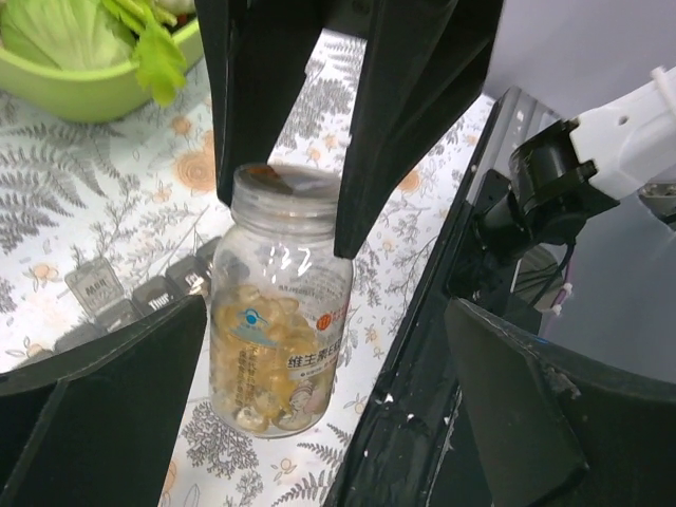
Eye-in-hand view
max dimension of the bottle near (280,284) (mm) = 98
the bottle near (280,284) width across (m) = 0.046
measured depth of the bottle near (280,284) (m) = 0.128
